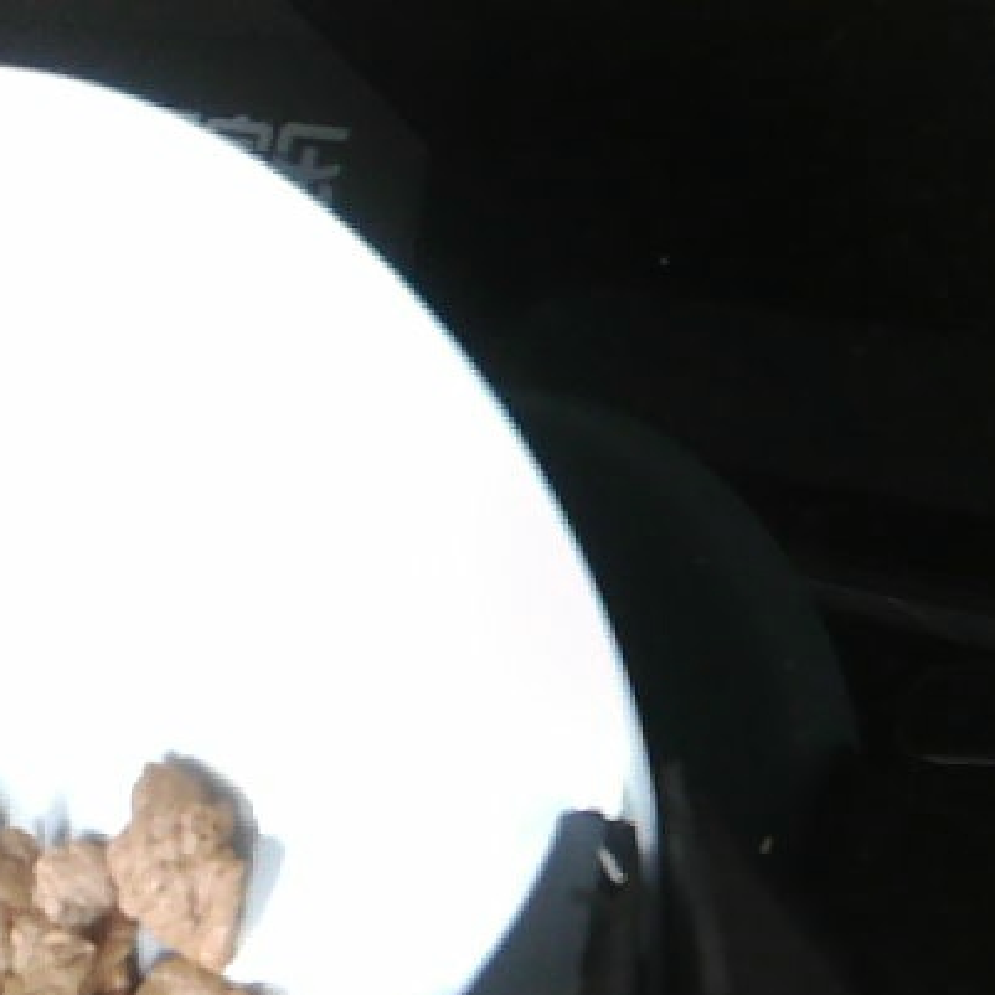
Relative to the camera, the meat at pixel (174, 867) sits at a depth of 141 millimeters.
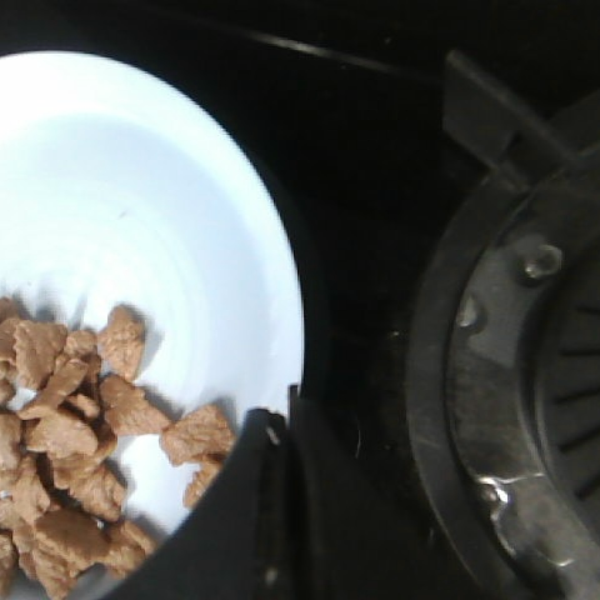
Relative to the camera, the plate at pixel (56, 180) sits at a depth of 220 millimeters.
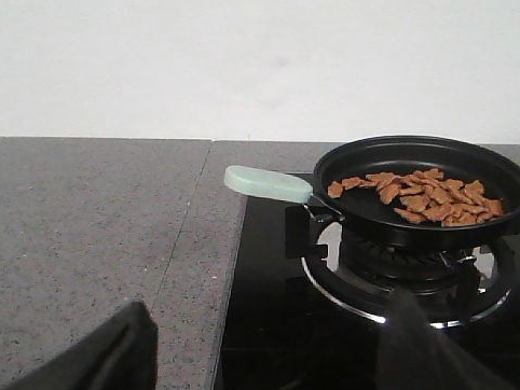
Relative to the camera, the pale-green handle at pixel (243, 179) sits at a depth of 348 millimeters.
